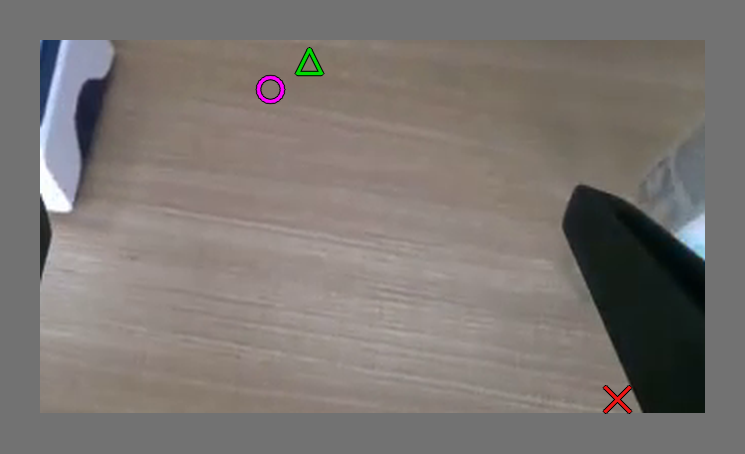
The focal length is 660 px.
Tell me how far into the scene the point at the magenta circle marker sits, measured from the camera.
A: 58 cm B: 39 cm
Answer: B: 39 cm
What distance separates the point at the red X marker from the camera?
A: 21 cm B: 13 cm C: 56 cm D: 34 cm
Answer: D: 34 cm
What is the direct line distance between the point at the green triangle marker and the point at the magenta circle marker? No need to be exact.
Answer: 3 cm
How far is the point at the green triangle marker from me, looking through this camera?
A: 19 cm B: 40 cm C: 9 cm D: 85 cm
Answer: B: 40 cm
